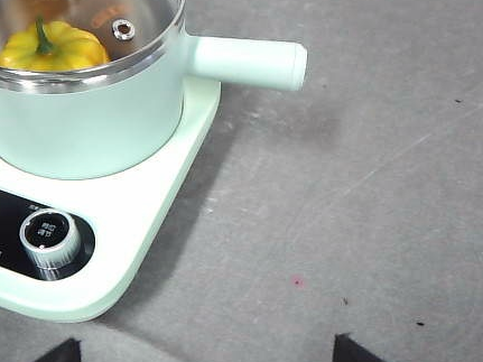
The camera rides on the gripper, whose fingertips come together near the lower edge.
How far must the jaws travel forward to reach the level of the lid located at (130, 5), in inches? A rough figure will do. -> 11 in.
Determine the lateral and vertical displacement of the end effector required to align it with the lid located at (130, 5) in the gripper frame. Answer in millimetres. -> 51 mm to the left, 92 mm up.
